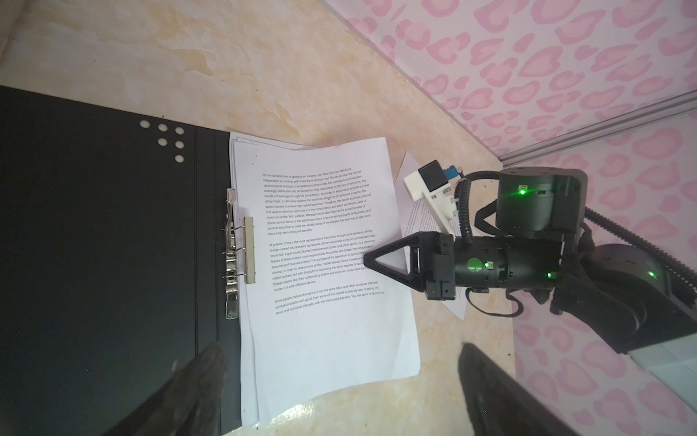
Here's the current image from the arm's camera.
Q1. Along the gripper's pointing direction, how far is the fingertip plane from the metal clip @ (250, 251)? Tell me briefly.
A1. 6.5 inches ahead.

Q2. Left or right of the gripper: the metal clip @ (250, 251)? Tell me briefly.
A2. Left, judging by the image.

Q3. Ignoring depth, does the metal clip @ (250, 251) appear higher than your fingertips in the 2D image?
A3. Yes.

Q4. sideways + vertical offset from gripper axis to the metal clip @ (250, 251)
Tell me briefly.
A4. It's 3.7 inches left and 2.5 inches down.

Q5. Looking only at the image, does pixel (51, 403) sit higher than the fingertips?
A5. No.

